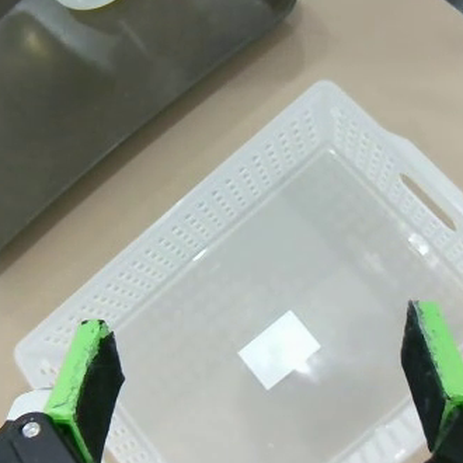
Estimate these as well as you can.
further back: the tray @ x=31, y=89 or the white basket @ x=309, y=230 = tray
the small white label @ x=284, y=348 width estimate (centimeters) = 5.1
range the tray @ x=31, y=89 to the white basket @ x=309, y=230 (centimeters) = 30.6
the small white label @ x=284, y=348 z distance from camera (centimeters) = 36.3
